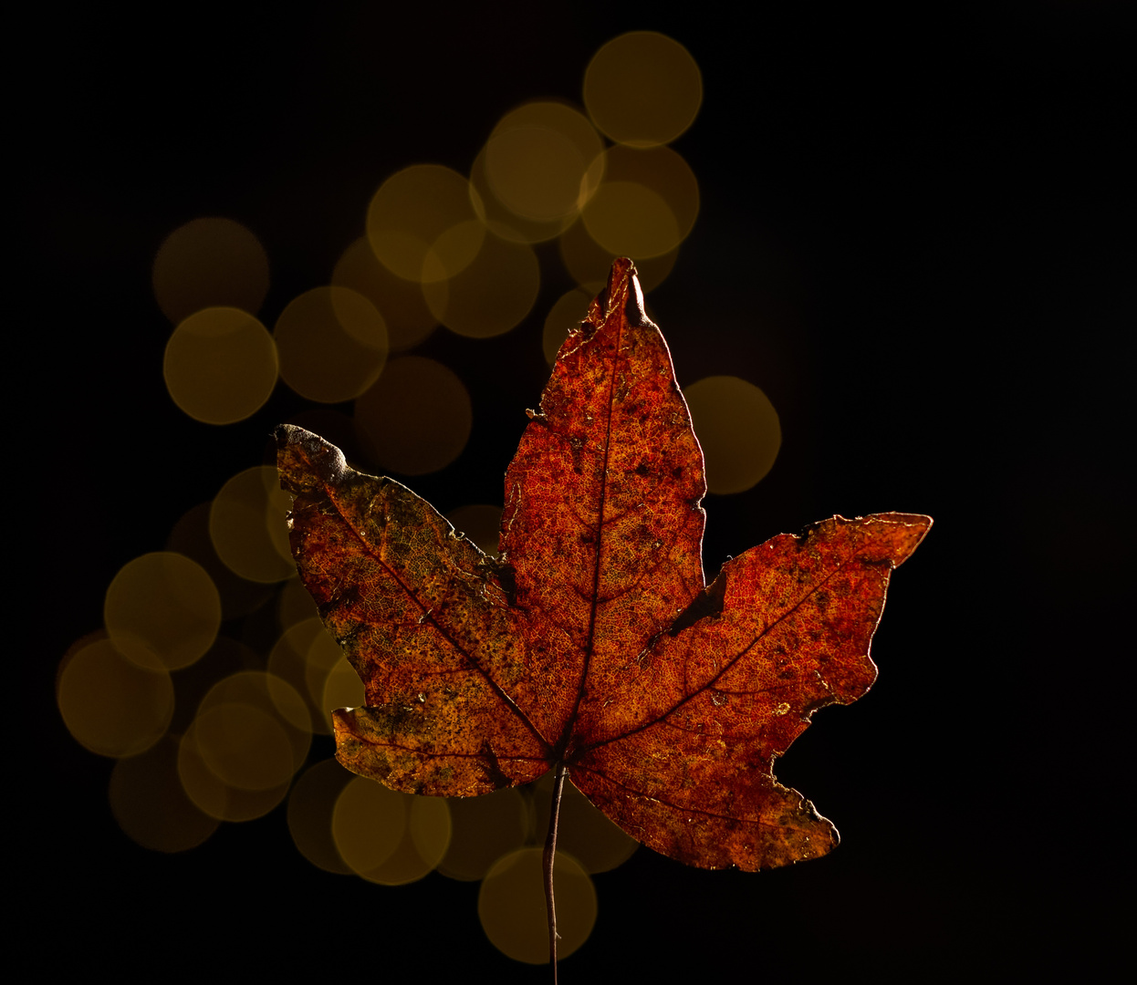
Q: Based on this photo, what's the distance between the red leaf surface at (596,615) and pixel (703,613)? Use centimetres. Return JSON.
A: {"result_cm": 1.5}
Q: In the actual world, pixel (583,700) is how far from pixel (731,624)? Use centimetres. Return JSON.
A: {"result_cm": 2.5}
Q: What's the distance to the red leaf surface from the camera position? Use centimetres. Return JSON.
A: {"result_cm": 15.2}
